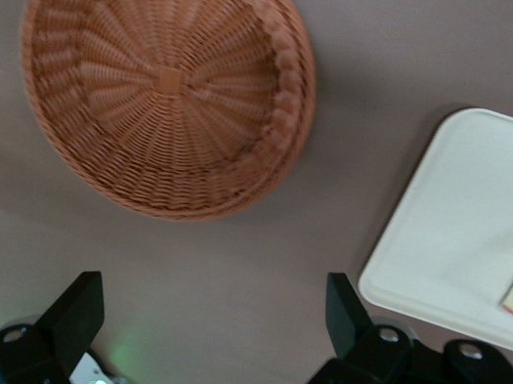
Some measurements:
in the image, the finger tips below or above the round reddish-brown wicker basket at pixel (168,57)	below
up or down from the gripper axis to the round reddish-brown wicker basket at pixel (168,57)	up
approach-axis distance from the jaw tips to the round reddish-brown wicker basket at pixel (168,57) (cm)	25
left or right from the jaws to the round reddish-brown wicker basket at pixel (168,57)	left
